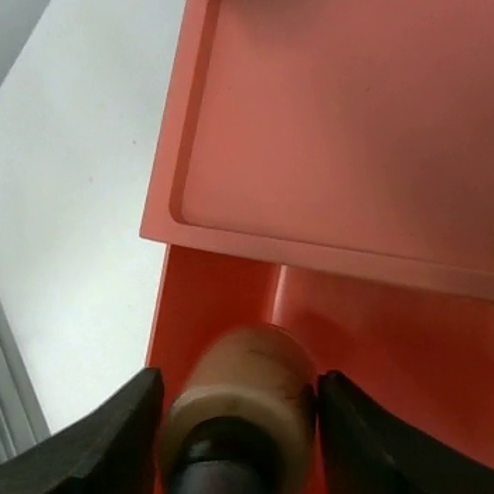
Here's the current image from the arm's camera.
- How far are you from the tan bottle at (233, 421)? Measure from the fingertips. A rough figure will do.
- approx 33 mm
